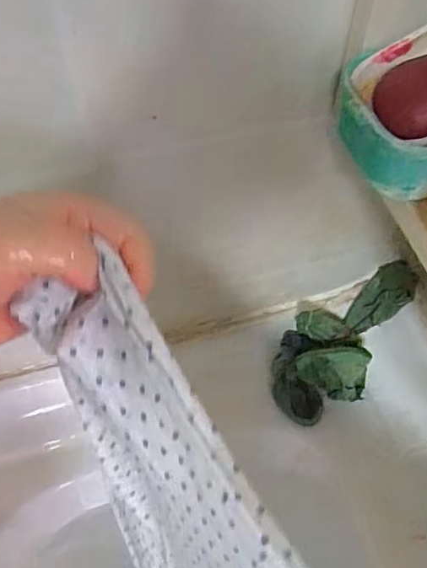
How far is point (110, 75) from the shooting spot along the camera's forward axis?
0.323 m

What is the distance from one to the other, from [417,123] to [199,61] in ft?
0.400

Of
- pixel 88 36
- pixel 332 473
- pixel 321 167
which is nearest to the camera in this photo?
pixel 88 36

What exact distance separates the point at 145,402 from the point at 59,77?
6.99 inches

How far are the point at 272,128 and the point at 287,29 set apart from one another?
0.064m

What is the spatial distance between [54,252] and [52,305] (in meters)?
0.029

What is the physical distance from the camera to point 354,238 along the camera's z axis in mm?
498

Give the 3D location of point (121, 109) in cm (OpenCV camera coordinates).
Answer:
(-5.1, -9.6, 34.2)

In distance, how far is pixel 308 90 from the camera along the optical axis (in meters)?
0.372

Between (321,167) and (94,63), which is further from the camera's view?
(321,167)

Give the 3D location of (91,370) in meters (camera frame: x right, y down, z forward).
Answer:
(-0.051, 0.037, 0.250)

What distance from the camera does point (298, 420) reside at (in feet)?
1.696

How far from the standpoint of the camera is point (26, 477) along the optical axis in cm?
48.6

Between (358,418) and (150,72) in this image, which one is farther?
(358,418)

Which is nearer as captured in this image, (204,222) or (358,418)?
(204,222)

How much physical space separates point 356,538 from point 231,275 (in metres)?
0.242

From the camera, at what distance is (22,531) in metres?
0.505

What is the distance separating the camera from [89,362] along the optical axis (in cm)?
24.8

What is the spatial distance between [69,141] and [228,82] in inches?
3.80

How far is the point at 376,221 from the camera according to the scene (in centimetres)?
48.8

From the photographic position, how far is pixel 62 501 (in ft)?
1.673

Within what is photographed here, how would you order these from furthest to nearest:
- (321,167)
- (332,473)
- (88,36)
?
(332,473) → (321,167) → (88,36)

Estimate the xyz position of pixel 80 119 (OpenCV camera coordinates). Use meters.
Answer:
(-0.073, -0.090, 0.340)
